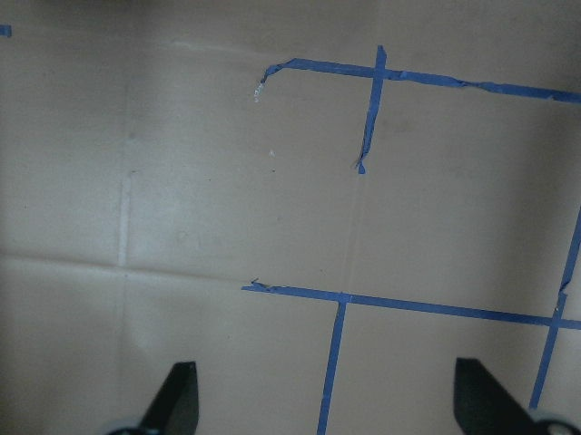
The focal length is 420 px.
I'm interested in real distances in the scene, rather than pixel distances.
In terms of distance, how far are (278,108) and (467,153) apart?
201mm

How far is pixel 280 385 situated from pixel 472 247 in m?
0.268

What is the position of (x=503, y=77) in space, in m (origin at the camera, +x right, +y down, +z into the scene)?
(0.212, -0.141, 0.424)

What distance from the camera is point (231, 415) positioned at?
0.501m

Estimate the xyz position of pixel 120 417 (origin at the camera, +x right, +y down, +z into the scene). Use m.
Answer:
(-0.206, 0.240, 0.504)

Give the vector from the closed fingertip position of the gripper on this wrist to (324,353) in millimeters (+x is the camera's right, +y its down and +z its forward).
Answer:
(25, 99, 324)

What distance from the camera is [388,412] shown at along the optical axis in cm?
49.7

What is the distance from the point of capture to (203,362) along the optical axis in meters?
0.488

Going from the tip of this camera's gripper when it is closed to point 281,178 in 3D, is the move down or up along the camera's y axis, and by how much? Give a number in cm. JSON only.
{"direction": "up", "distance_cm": 9.9}

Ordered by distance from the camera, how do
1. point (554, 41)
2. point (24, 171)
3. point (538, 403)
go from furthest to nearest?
point (538, 403)
point (24, 171)
point (554, 41)

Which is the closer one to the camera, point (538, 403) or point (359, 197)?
point (359, 197)

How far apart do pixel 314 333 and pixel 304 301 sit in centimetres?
4.1

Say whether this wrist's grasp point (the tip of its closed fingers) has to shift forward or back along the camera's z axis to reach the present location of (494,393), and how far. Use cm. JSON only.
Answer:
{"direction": "back", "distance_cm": 4.1}

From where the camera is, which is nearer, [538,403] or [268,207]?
[268,207]

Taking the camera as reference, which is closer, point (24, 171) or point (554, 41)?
point (554, 41)

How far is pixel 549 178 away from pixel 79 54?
502mm

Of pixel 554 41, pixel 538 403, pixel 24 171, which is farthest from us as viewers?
pixel 538 403

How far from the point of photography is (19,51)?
0.427 m

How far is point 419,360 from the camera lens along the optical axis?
0.483 meters

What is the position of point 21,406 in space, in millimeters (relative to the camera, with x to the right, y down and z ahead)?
(-326, 228, 504)

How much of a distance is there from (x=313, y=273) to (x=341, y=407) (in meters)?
0.169

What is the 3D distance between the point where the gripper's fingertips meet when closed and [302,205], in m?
0.300

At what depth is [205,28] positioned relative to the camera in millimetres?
420

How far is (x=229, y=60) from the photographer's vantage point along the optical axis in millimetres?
425

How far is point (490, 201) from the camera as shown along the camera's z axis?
1.469 ft

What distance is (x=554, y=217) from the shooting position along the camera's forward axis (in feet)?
1.476

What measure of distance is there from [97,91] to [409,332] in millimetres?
425
